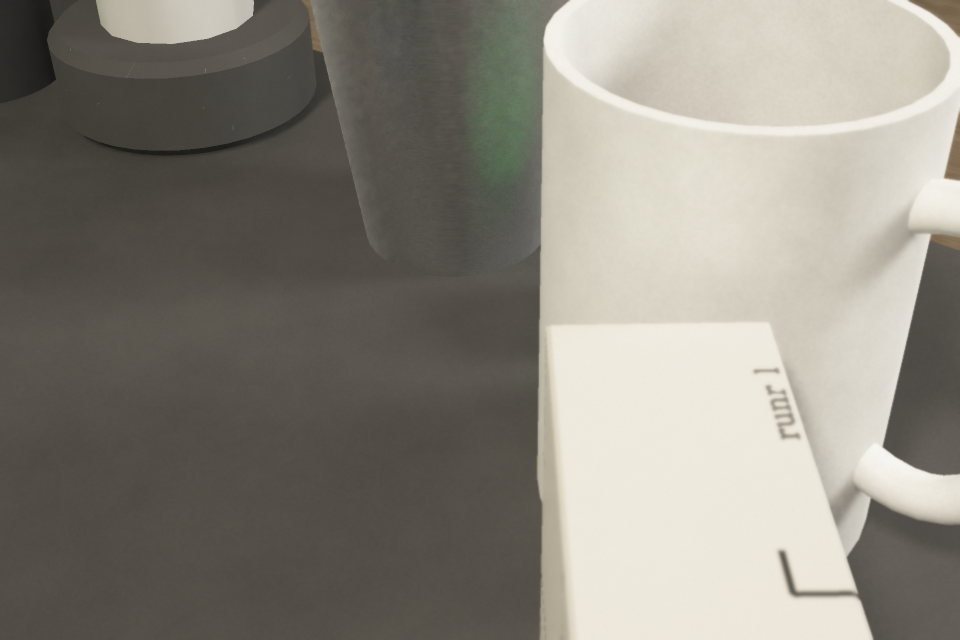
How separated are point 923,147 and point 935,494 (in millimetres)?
75

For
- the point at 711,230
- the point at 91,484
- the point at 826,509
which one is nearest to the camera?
the point at 826,509

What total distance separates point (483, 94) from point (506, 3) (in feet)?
0.087

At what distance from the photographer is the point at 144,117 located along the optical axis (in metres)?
0.426

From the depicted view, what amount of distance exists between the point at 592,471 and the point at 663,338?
0.115ft

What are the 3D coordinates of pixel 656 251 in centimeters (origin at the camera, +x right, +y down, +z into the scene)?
(3.2, -1.2, 22.3)

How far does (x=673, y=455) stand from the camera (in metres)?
0.184

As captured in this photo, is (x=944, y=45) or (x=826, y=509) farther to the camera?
(x=944, y=45)

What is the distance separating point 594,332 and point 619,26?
0.085 m

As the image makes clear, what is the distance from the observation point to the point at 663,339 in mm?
207

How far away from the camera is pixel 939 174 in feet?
0.745

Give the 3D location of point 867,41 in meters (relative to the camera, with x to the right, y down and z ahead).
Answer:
(0.080, -0.058, 0.258)

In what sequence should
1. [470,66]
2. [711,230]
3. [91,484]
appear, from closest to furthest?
1. [711,230]
2. [91,484]
3. [470,66]

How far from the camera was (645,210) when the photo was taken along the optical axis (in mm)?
220

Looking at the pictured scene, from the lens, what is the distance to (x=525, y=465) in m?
0.305

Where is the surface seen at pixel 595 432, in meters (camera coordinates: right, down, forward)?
(0.017, 0.017, 0.188)

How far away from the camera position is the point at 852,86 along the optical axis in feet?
0.869

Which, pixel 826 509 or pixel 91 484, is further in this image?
pixel 91 484

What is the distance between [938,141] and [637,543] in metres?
0.098

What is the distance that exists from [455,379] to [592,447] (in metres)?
0.149

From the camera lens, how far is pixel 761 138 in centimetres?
20.4

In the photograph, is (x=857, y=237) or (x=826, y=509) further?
(x=857, y=237)

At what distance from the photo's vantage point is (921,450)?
1.007ft
